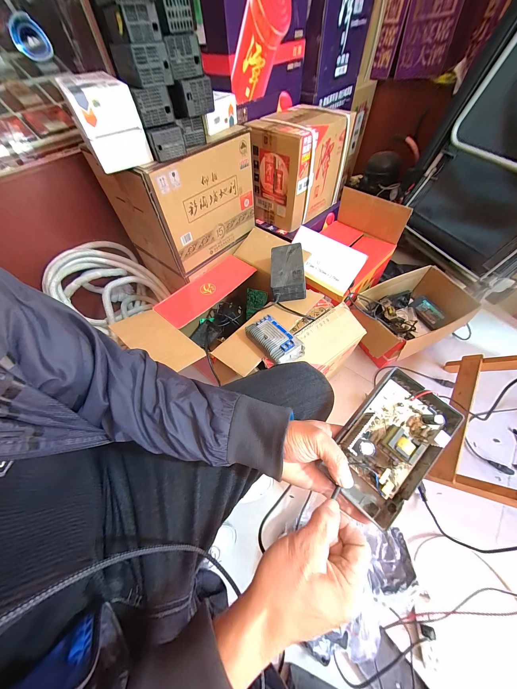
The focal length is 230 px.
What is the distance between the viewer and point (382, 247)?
2.872 feet

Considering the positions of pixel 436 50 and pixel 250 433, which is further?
pixel 436 50

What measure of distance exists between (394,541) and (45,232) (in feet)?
4.561

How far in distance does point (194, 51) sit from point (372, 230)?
0.746 metres

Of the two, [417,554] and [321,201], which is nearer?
[417,554]

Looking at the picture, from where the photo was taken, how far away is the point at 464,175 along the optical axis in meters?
0.837

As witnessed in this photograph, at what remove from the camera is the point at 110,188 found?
686 mm

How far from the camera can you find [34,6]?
0.642 metres

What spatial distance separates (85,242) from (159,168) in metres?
0.531

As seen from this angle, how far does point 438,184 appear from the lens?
90.8 cm

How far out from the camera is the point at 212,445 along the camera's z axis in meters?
0.278

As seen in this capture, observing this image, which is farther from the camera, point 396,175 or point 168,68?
point 396,175

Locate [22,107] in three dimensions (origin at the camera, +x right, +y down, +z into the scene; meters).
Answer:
(-0.682, -0.686, 0.658)

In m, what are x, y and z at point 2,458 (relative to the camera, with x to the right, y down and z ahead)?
(-0.215, 0.096, 0.191)

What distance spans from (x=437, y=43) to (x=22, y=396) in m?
1.741

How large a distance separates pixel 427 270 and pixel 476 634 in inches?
41.79

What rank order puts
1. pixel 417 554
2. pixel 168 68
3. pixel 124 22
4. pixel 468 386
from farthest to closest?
pixel 468 386 > pixel 417 554 > pixel 168 68 > pixel 124 22

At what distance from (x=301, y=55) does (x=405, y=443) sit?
1.087m

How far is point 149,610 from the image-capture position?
254 millimetres

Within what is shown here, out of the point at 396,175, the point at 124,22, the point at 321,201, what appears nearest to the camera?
the point at 124,22

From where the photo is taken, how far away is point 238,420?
29.0 cm

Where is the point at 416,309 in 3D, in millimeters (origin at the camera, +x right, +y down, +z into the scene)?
(668, -148, 959)

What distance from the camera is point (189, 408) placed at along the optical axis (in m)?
0.290
